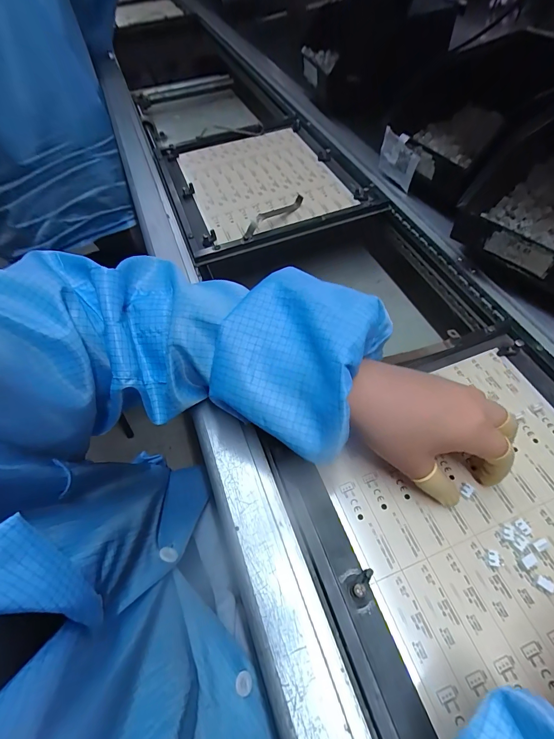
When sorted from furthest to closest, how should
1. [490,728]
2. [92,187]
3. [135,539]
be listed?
[92,187], [135,539], [490,728]

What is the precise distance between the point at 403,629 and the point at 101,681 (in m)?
0.197

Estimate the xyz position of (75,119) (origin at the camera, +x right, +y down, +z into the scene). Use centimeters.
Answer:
(-43.4, -53.9, 74.8)

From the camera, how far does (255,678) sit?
1.190 ft

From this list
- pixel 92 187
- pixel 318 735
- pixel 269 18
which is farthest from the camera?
pixel 269 18

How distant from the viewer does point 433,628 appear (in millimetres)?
226

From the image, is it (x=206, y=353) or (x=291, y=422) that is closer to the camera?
(x=291, y=422)

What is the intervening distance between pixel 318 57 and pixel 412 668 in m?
0.851

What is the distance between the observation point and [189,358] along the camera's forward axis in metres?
0.262

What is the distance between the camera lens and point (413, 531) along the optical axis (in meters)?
0.257

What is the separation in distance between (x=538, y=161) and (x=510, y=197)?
0.045 m

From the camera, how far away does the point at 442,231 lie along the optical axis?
42.2 centimetres

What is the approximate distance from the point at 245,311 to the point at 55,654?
23.1cm

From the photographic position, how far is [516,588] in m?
0.233

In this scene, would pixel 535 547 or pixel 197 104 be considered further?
pixel 197 104

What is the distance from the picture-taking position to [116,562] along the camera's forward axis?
0.887 ft

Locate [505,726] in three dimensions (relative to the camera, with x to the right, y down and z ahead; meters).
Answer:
(0.108, 0.169, 0.164)

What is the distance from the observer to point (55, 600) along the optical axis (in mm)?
184

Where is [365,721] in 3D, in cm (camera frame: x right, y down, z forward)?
(5.2, 20.8, 20.5)

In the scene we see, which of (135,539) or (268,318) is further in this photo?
(135,539)

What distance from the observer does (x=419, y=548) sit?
0.251 meters

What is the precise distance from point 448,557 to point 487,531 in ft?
0.120

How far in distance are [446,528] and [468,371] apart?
0.146 m
